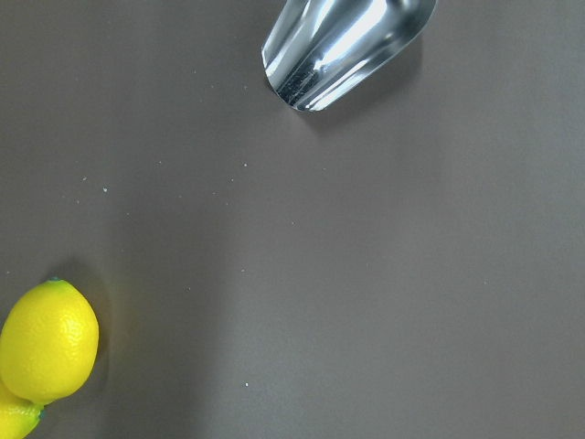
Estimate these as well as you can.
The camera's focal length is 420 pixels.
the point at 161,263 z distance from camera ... 0.352m
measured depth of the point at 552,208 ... 0.346m
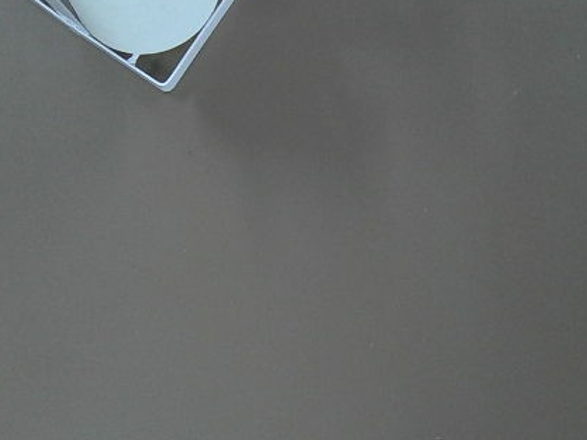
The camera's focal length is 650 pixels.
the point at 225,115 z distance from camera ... 0.410m
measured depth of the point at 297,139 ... 0.409m
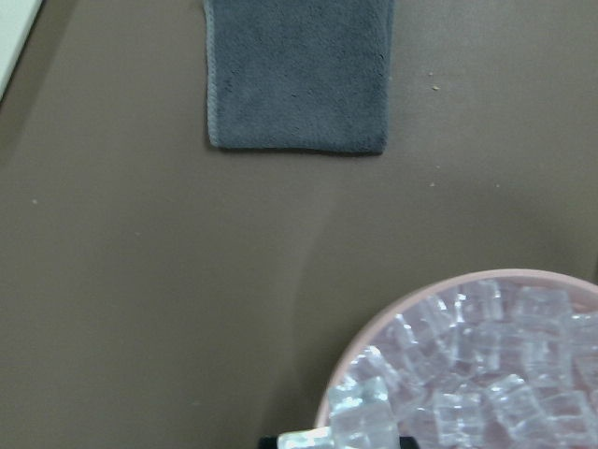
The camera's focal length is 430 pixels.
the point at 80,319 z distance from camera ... 0.303m
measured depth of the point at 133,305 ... 0.303m
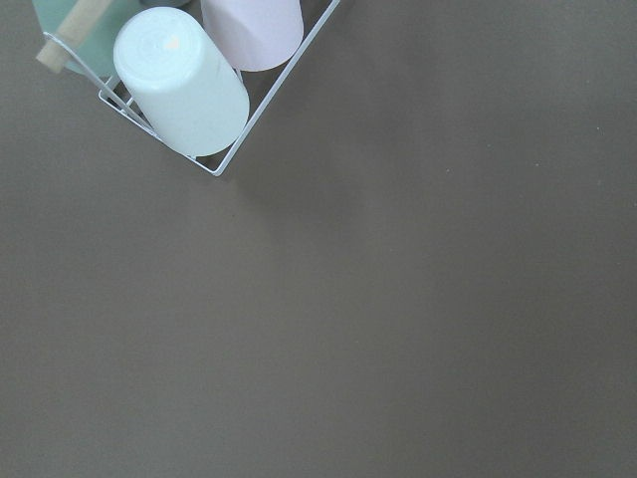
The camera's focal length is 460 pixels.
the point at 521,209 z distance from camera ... 0.432m
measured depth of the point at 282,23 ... 0.327m
